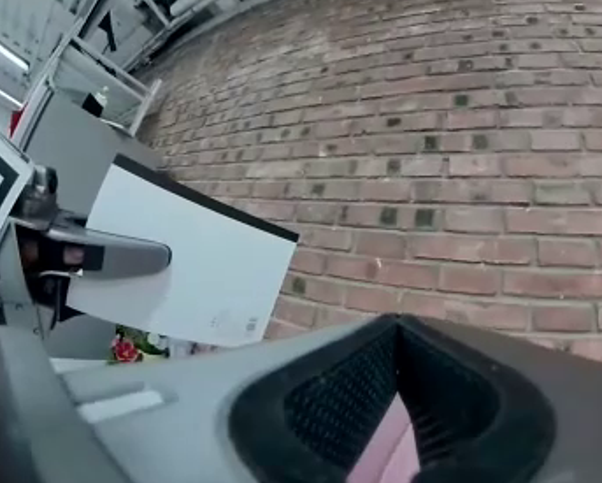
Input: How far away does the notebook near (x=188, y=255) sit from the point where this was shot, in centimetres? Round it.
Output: ~26 cm
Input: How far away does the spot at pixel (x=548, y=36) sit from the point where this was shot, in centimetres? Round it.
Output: ~33 cm
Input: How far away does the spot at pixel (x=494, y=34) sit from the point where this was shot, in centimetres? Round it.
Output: ~43 cm
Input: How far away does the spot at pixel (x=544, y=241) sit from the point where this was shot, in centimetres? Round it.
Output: ~34 cm
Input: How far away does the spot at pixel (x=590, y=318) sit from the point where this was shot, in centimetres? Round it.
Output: ~27 cm
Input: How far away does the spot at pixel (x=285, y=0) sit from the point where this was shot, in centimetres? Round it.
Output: ~106 cm
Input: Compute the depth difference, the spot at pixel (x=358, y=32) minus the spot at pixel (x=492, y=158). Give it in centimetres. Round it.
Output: ~29 cm
